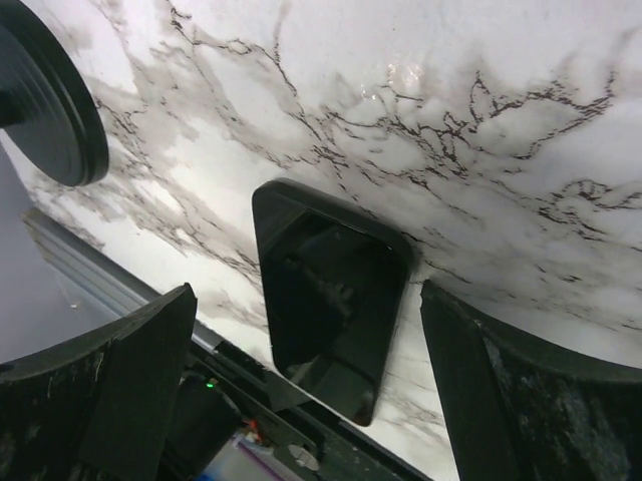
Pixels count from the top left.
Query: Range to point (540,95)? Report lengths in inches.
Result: 3.7 inches.
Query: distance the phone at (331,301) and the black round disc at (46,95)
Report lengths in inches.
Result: 7.3 inches.
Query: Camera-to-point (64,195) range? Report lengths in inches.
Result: 12.5 inches.
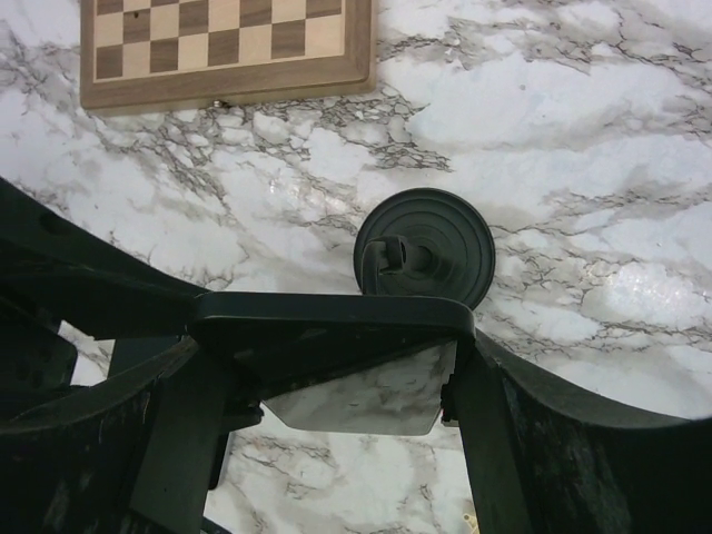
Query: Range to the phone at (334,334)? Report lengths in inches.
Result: 4.1 inches.
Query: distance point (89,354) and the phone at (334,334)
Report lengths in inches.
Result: 17.6 inches.
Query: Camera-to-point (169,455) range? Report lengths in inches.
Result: 3.8 inches.
